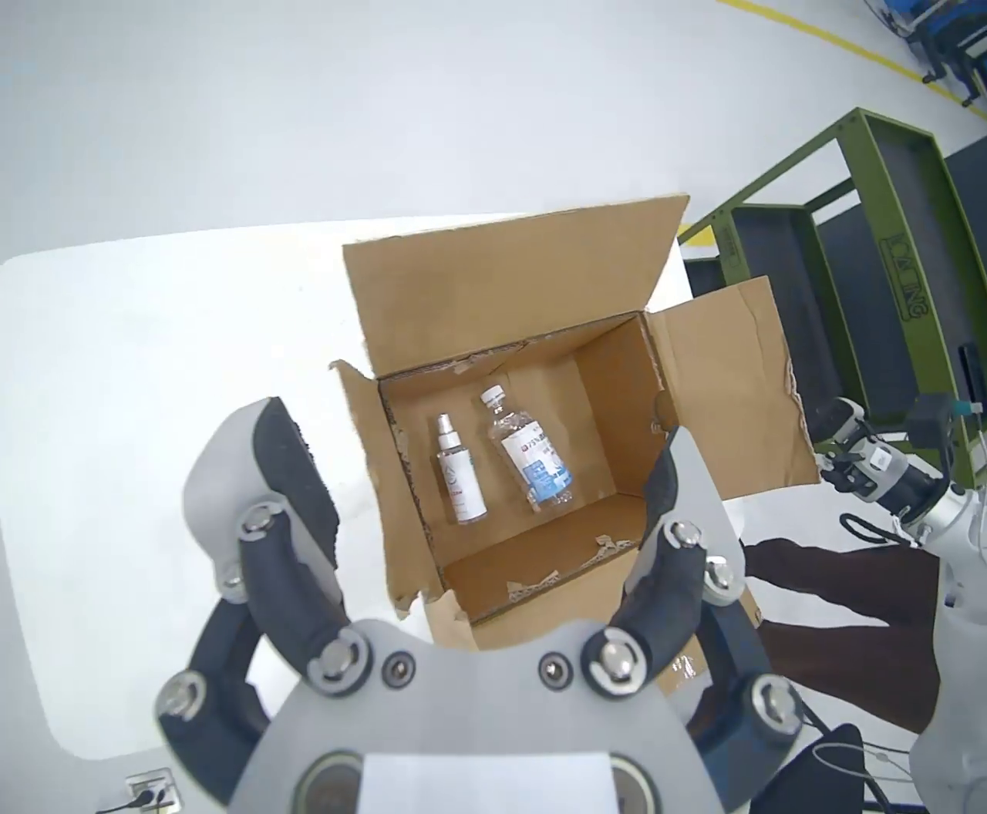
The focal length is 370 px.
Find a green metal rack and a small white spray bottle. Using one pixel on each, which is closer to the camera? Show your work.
Green metal rack: at (849, 230), depth ≈ 103.1 cm
Small white spray bottle: at (459, 483), depth ≈ 45.3 cm
Comparison: 45.3 < 103.1
Closer to the camera: small white spray bottle
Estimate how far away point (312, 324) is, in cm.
47.0
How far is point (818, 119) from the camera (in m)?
1.917
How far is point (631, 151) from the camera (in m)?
1.459
